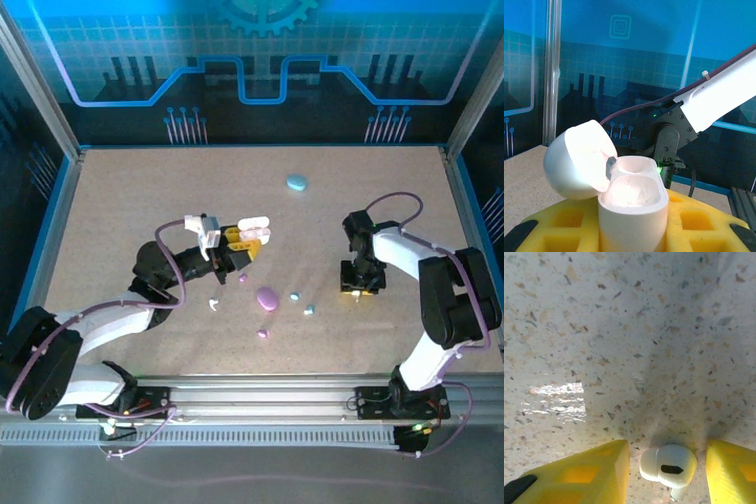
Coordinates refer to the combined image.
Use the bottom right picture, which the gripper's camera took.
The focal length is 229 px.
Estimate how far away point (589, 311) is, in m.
0.070
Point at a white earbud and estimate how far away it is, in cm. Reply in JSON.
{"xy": [668, 463], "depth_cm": 8.5}
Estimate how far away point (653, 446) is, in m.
0.093
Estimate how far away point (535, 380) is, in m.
0.080
